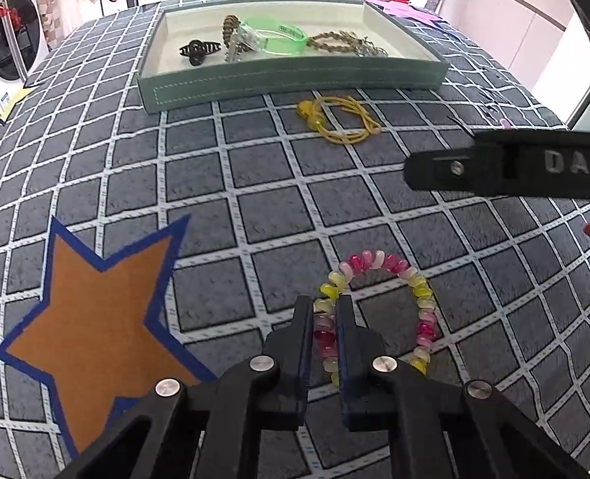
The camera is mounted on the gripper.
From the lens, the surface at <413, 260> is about 16.0 centimeters away.
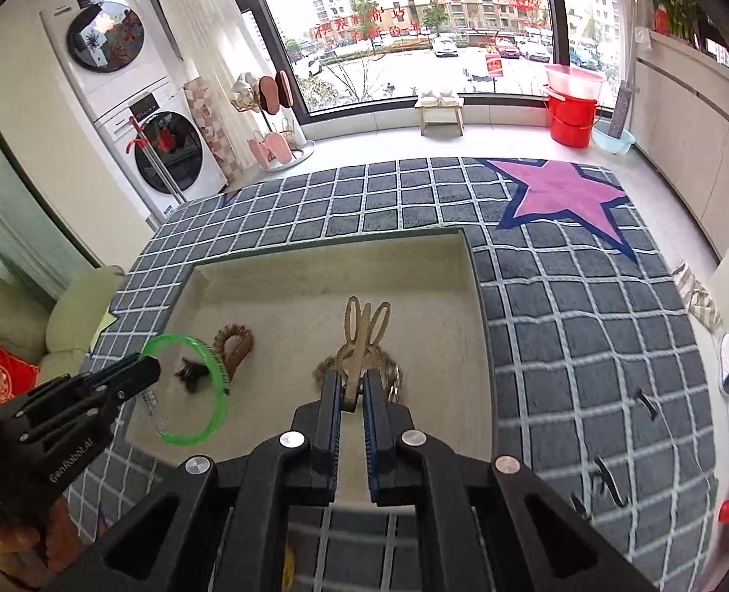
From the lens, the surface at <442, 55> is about 136.8 centimeters away.
